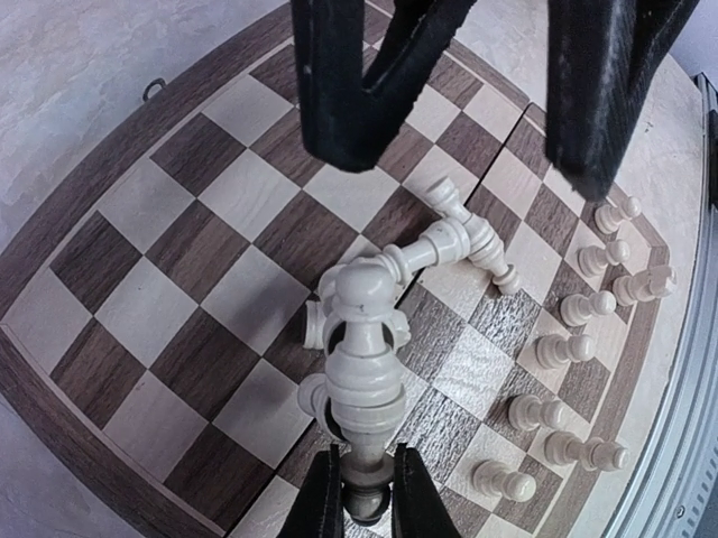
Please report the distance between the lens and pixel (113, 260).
about 13.1 centimeters
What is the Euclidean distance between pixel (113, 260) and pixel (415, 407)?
about 12.9 centimeters
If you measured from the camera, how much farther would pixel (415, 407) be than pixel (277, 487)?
about 2.0 centimeters
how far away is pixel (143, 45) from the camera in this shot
about 18.3 centimeters
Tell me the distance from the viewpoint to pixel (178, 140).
about 15.0 centimeters
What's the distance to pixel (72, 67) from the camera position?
about 16.9 centimeters
